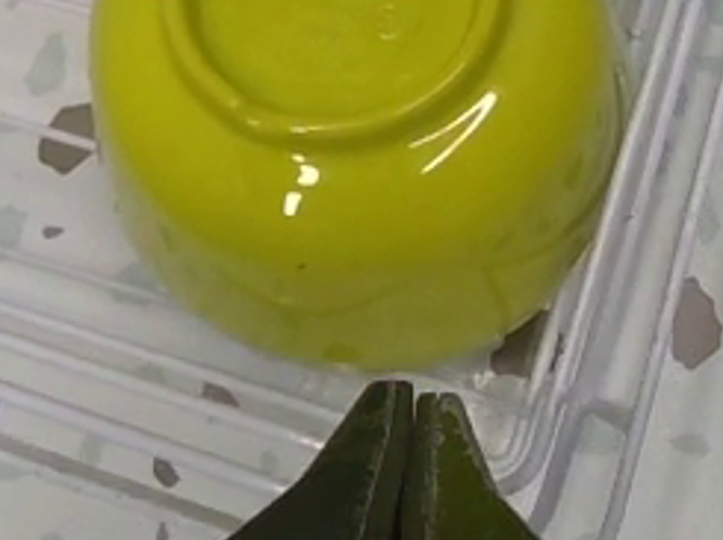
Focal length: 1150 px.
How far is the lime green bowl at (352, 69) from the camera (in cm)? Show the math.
Actual span ≈ 9.5 cm
Opposite edges: (95, 123), (619, 53)
Span in the image = √((619 − 95)² + (123 − 53)²) = 529 px
Distance from the camera = focal length × actual span / span in the image = 1150 × 9.5 / 529 = 20.7 cm
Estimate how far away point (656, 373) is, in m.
0.267
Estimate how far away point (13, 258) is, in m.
0.288
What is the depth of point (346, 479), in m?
0.109
